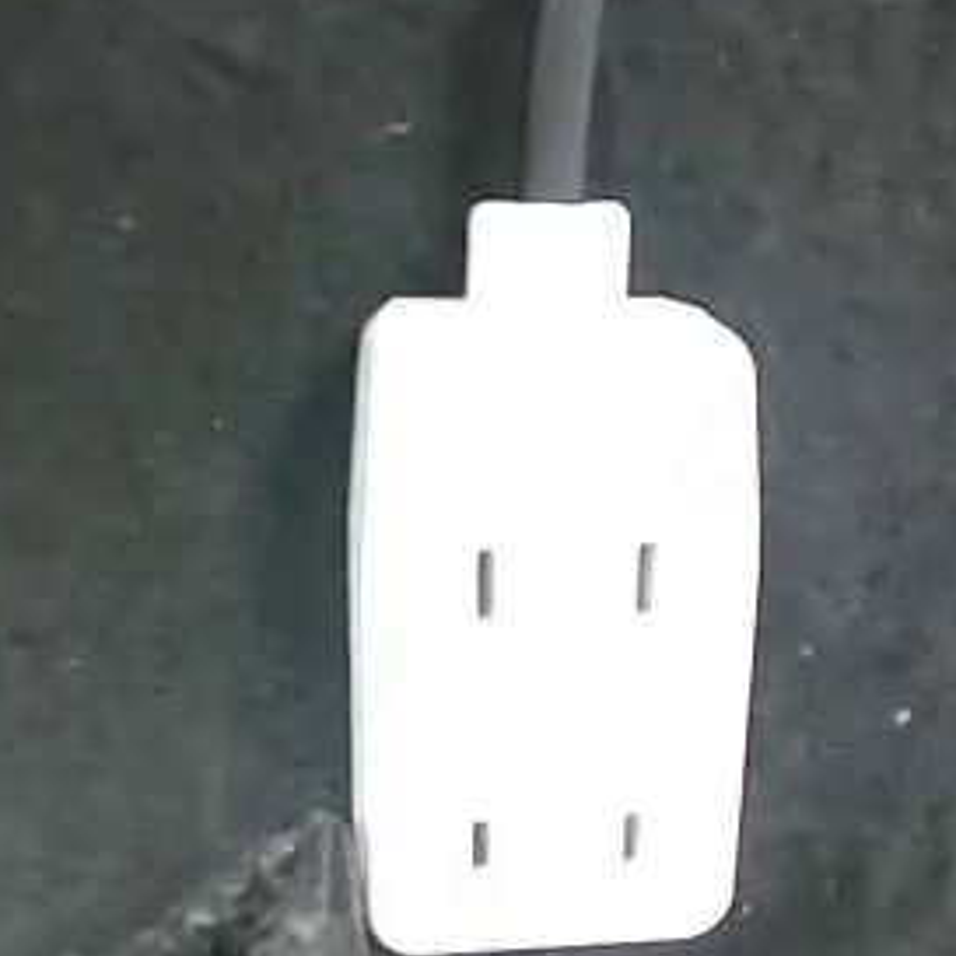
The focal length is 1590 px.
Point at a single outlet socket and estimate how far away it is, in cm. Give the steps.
Position in the image: (555, 632)
Edge pixels: (355, 400), (754, 400)
Size in the image = 754 − 355 = 399 px
Real size ≈ 3.0 cm
Distance = focal length × real size ÷ size in the image = 1590 × 3.0 ÷ 399 = 12.0 cm
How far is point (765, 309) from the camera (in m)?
0.129
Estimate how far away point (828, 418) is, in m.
0.133
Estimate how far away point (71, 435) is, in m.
0.122
